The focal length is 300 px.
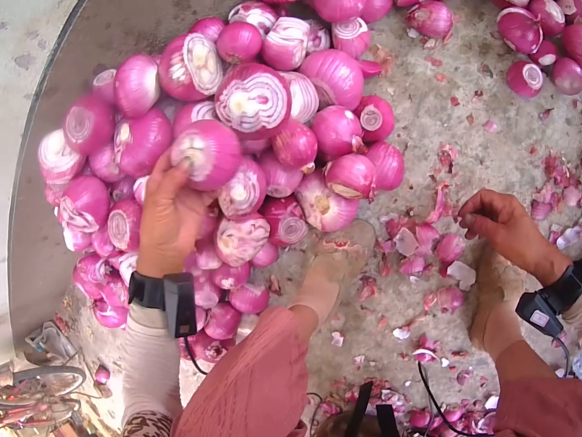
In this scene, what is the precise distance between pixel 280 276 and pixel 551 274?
1.576 feet

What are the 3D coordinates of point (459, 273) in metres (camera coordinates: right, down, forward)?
(0.298, 0.099, 0.461)

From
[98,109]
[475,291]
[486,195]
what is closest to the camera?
[486,195]

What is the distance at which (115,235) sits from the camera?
388 mm

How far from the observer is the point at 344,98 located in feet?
1.330

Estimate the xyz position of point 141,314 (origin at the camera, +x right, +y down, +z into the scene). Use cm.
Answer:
(-16.9, 10.8, 29.3)

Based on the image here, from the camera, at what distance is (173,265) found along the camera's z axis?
0.306 m

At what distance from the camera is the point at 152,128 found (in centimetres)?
35.4

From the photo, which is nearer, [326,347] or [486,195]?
[486,195]

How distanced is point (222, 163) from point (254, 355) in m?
0.193

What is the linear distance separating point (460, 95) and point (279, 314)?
442 millimetres

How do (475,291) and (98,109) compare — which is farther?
(475,291)

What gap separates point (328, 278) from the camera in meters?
0.488

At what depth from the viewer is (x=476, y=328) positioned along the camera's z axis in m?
0.439

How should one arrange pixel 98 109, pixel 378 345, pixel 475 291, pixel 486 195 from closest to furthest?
pixel 486 195 → pixel 98 109 → pixel 475 291 → pixel 378 345

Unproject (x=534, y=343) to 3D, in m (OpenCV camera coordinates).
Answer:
(0.513, 0.273, 0.431)

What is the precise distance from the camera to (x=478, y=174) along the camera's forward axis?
1.385ft

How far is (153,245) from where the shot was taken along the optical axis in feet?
0.949

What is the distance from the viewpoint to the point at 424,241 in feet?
1.490

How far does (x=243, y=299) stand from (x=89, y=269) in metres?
0.304

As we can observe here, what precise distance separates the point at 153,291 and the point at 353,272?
1.072ft

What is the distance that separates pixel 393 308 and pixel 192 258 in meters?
0.379

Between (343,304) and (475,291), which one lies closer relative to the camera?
(475,291)
